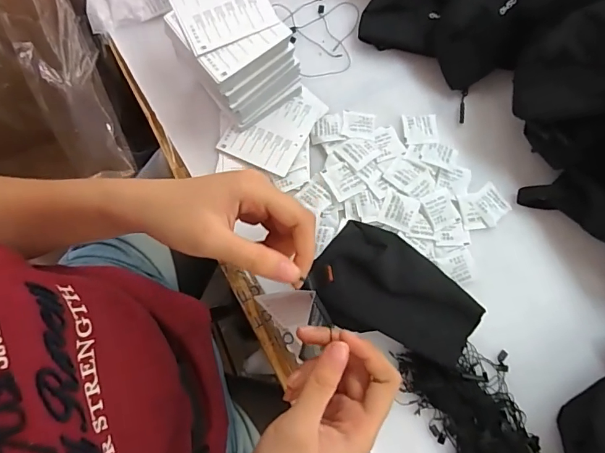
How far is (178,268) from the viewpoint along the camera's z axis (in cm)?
55.7

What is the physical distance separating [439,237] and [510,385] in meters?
0.17

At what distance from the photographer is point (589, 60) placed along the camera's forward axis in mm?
400

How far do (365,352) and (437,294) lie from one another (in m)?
0.15

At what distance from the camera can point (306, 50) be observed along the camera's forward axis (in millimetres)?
526

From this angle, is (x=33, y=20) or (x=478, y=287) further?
(x=33, y=20)

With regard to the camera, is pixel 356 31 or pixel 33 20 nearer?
pixel 356 31

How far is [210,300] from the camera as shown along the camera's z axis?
3.878 feet

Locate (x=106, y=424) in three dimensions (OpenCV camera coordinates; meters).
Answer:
(-0.124, 0.126, 0.272)

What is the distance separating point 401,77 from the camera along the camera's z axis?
0.52 metres

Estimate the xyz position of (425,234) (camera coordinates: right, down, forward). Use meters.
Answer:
(0.137, 0.009, 0.466)

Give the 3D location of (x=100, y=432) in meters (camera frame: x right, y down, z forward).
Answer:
(-0.124, 0.127, 0.264)

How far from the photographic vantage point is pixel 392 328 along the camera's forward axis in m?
0.39

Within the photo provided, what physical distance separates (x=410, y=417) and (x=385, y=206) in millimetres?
222

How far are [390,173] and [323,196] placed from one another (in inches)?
3.23

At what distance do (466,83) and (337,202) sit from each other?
0.704ft

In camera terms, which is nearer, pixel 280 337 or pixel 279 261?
pixel 279 261

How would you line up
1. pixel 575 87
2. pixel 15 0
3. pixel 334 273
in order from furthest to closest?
pixel 15 0, pixel 575 87, pixel 334 273

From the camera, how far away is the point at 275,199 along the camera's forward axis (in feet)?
0.86

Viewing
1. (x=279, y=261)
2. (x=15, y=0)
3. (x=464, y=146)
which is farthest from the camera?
(x=15, y=0)

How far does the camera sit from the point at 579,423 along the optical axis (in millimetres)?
411

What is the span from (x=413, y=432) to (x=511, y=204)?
0.27 m

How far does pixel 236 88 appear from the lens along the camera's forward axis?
0.44 m
